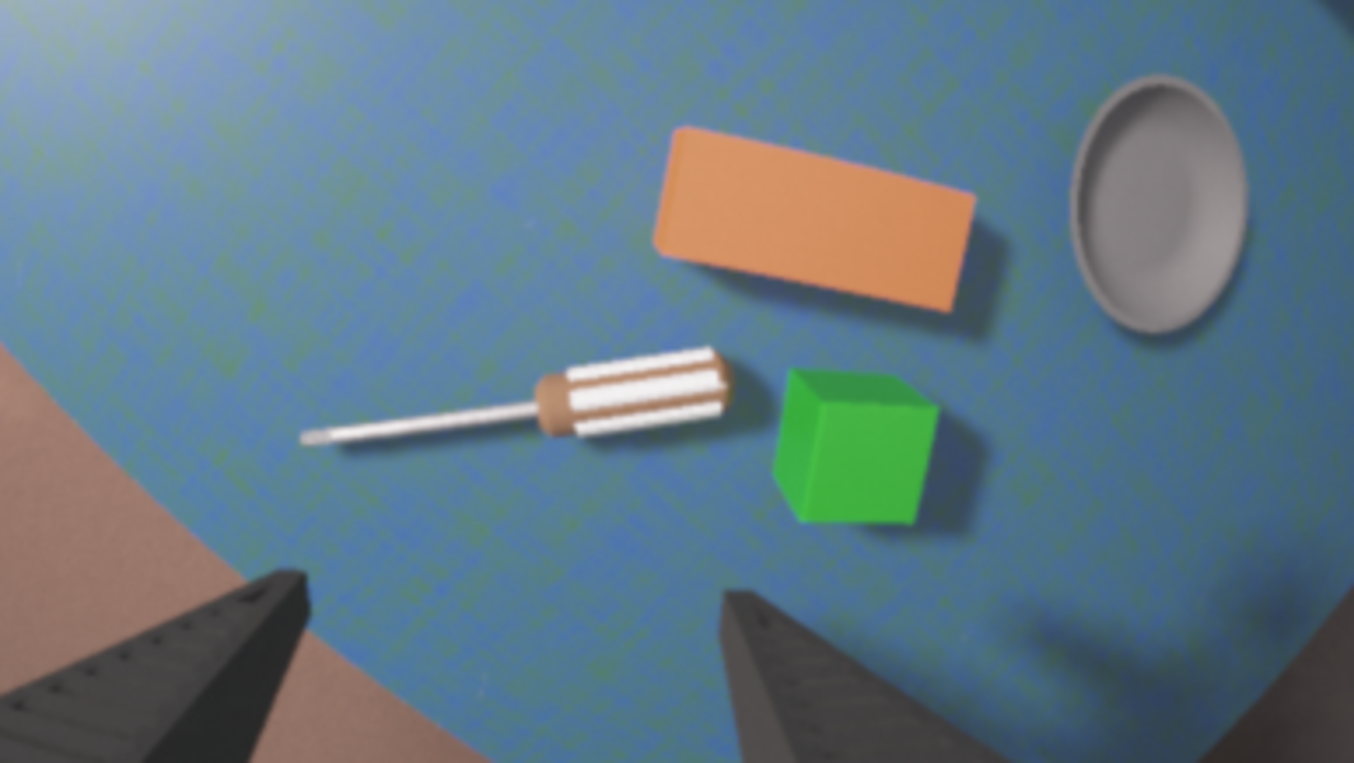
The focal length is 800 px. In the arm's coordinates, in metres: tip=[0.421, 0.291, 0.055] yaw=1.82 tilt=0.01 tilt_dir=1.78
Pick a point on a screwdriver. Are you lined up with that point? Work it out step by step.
Screwdriver: pixel (589, 400)
Where the gripper would land: (538, 411)
Error right in the image ≈ 0.015 m
Error up in the image ≈ 0.006 m
Image right, in the arm's axes = (cos(yaw), sin(yaw)) = (cos(1.82), sin(1.82)) = (-0.247, 0.969)
Image up, in the arm's axes = (-sin(yaw), cos(yaw)) = (-0.969, -0.247)
Move = error right × image right + error up × image up = 0.015 × (-0.247, 0.969) + 0.006 × (-0.969, -0.247) = (-0.010, 0.013) m
Goal = tip + move = (0.421, 0.291) + (-0.010, 0.013) = (0.411, 0.304) m
Length of the move = √((-0.010)² + 0.013²) = 0.016 m
Lined up (within 0.02 m)? 0.016 < 0.02, so yes
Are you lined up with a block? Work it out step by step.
Block: pixel (855, 446)
Where the gripper would land: (538, 411)
Error right in the image ≈ 0.085 m
Error up in the image ≈ -0.001 m
Image right, in the arm's axes = (cos(yaw), sin(yaw)) = (cos(1.82), sin(1.82)) = (-0.247, 0.969)
Image up, in the arm's axes = (-sin(yaw), cos(yaw)) = (-0.969, -0.247)
Move = error right × image right + error up × image up = 0.085 × (-0.247, 0.969) + (-0.001) × (-0.969, -0.247) = (-0.020, 0.083) m
Goal = tip + move = (0.421, 0.291) + (-0.020, 0.083) = (0.401, 0.374) m
Length of the move = √((-0.020)² + 0.083²) = 0.085 m
Lined up (within 0.02 m)? 0.085 ≥ 0.02, so no
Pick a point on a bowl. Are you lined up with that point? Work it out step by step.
Bowl: pixel (1159, 204)
Where the gripper would land: (538, 411)
Error right in the image ≈ 0.205 m
Error up in the image ≈ 0.071 m
Image right, in the arm's axes = (cos(yaw), sin(yaw)) = (cos(1.82), sin(1.82)) = (-0.247, 0.969)
Image up, in the arm's axes = (-sin(yaw), cos(yaw)) = (-0.969, -0.247)
Move = error right × image right + error up × image up = 0.205 × (-0.247, 0.969) + 0.071 × (-0.969, -0.247) = (-0.119, 0.181) m
Goal = tip + move = (0.421, 0.291) + (-0.119, 0.181) = (0.302, 0.472) m
Length of the move = √((-0.119)² + 0.181²) = 0.217 m
Lined up (within 0.02 m)? 0.217 ≥ 0.02, so no
